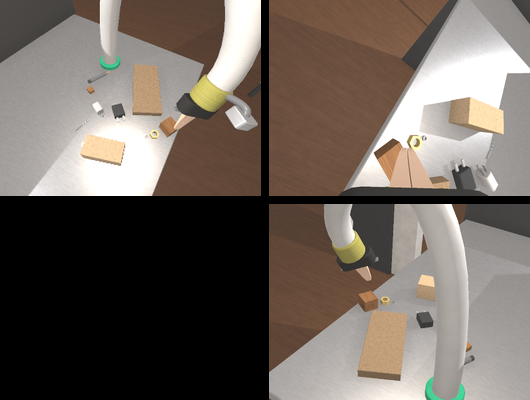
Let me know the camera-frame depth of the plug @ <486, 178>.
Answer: Approximately 10.0in.
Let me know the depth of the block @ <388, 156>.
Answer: Approximately 6.9in.
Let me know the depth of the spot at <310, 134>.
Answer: Approximately 34.3in.
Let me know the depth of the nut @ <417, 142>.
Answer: Approximately 9.0in.
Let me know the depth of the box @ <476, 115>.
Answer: Approximately 9.3in.
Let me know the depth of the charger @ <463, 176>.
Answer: Approximately 9.3in.
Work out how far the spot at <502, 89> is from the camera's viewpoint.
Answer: Maybe 14.9in.
